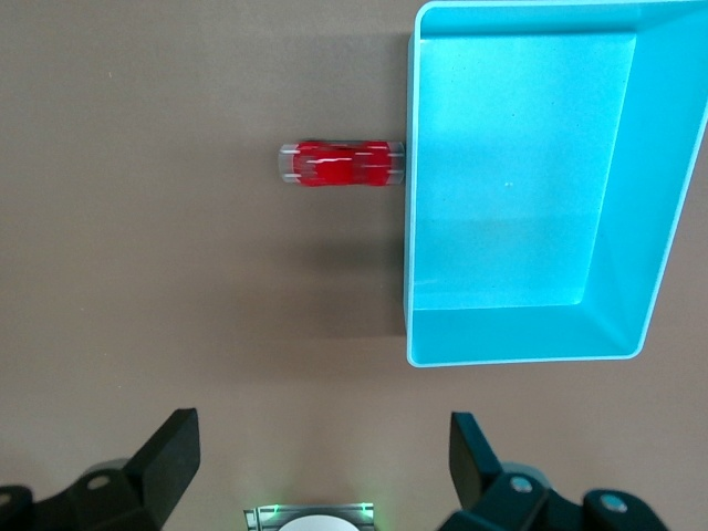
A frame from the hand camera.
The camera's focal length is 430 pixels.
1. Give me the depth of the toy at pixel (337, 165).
42.0cm
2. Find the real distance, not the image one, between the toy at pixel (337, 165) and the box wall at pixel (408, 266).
12.0cm
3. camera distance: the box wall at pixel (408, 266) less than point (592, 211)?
Yes
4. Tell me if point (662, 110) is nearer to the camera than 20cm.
No
